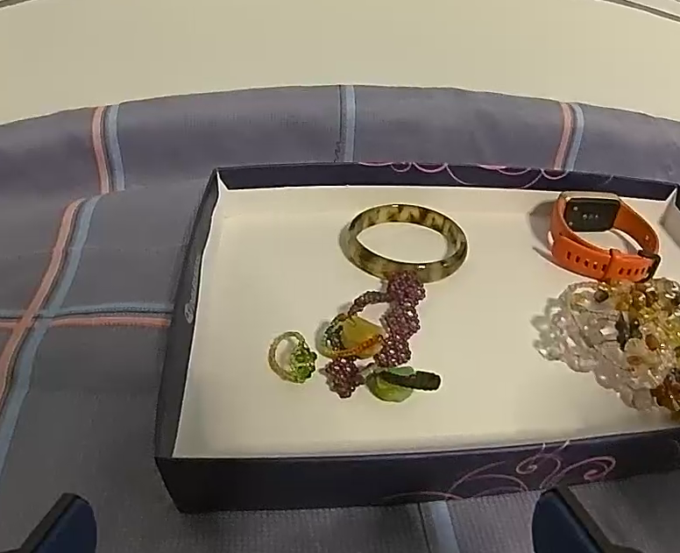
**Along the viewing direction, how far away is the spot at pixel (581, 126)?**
374mm

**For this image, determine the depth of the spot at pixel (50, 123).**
341mm

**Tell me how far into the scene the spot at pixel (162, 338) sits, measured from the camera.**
221mm

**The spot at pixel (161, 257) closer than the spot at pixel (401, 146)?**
yes

